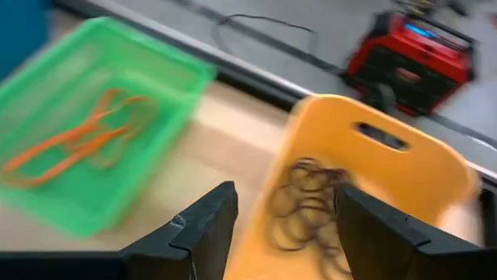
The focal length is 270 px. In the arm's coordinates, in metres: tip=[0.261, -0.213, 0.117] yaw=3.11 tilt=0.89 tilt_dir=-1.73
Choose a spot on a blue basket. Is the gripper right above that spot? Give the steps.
Blue basket: at (23, 17)
Where the gripper would land: (251, 246)
Error right in the picture ≈ -0.212 m
Error up in the picture ≈ 0.175 m
Picture right, in the arm's axes = (cos(yaw), sin(yaw)) = (cos(3.11), sin(3.11)) = (-1.000, 0.032)
Picture up, in the arm's axes = (-sin(yaw), cos(yaw)) = (-0.032, -1.000)
Move = error right × picture right + error up × picture up = -0.212 × (-1.000, 0.032) + 0.175 × (-0.032, -1.000) = (0.206, -0.182) m
New position = tip + move = (0.261, -0.213) + (0.206, -0.182) = (0.467, -0.395) m
Length of the move = √(0.206² + (-0.182)²) = 0.275 m
Lined up (within 0.02 m)? 0.275 ≥ 0.02, so no
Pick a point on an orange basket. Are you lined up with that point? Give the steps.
Orange basket: at (419, 176)
Where the gripper would land: (251, 246)
Error right in the picture ≈ 0.133 m
Error up in the picture ≈ 0.053 m
Picture right, in the arm's axes = (cos(yaw), sin(yaw)) = (cos(3.11), sin(3.11)) = (-1.000, 0.032)
Picture up, in the arm's axes = (-sin(yaw), cos(yaw)) = (-0.032, -1.000)
Move = error right × picture right + error up × picture up = 0.133 × (-1.000, 0.032) + 0.053 × (-0.032, -1.000) = (-0.135, -0.049) m
New position = tip + move = (0.261, -0.213) + (-0.135, -0.049) = (0.126, -0.262) m
Length of the move = √((-0.135)² + (-0.049)²) = 0.144 m
Lined up (within 0.02 m)? 0.144 ≥ 0.02, so no
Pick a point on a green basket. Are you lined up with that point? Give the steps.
Green basket: at (108, 58)
Where the gripper would land: (251, 246)
Error right in the picture ≈ -0.140 m
Error up in the picture ≈ 0.154 m
Picture right, in the arm's axes = (cos(yaw), sin(yaw)) = (cos(3.11), sin(3.11)) = (-1.000, 0.032)
Picture up, in the arm's axes = (-sin(yaw), cos(yaw)) = (-0.032, -1.000)
Move = error right × picture right + error up × picture up = -0.140 × (-1.000, 0.032) + 0.154 × (-0.032, -1.000) = (0.135, -0.158) m
New position = tip + move = (0.261, -0.213) + (0.135, -0.158) = (0.396, -0.371) m
Length of the move = √(0.135² + (-0.158)²) = 0.208 m
Lined up (within 0.02 m)? 0.208 ≥ 0.02, so no
